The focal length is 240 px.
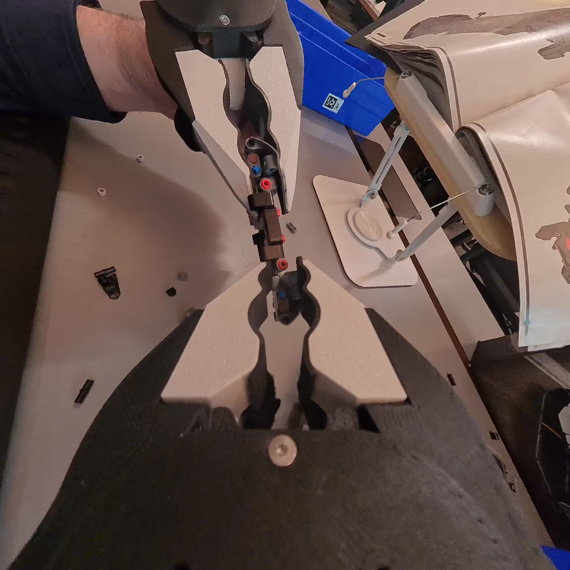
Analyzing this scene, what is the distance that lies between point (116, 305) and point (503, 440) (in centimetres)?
51.9

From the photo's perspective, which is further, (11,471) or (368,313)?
(11,471)

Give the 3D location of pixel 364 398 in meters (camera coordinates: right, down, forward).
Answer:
(0.021, 0.030, 0.063)

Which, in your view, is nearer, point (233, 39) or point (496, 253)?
point (233, 39)

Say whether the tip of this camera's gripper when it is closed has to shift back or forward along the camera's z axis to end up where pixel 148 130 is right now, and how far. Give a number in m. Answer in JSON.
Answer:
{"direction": "forward", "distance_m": 0.163}

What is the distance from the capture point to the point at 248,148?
0.483ft

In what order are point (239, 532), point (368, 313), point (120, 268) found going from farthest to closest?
point (120, 268)
point (368, 313)
point (239, 532)

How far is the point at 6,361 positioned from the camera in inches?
6.22

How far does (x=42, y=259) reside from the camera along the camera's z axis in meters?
0.199

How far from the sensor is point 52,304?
193 mm

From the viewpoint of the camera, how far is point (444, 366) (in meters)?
0.359

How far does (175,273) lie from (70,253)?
0.087 metres

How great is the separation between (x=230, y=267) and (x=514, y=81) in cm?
34.2

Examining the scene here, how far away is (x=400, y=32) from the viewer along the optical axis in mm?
330

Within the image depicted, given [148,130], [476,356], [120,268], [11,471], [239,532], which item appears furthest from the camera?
[476,356]

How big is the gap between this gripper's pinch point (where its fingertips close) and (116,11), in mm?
579

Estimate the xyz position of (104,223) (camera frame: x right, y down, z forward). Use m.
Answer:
(-0.180, -0.062, 0.239)

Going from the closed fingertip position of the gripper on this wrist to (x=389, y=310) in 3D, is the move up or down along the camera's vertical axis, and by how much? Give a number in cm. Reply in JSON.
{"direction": "down", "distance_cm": 5.3}

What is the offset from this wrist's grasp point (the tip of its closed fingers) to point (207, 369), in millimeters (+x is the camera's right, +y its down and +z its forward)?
(-23, 40, -82)

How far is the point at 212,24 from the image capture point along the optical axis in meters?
0.141

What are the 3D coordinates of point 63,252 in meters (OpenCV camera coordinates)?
(-0.196, -0.029, 0.212)

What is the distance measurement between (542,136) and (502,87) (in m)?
0.072

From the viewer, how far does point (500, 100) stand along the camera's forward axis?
0.785 feet

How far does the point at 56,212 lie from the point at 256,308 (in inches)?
9.89

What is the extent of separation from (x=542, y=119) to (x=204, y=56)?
289 millimetres

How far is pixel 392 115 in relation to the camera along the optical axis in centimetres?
213.9

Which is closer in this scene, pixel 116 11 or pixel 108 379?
pixel 108 379
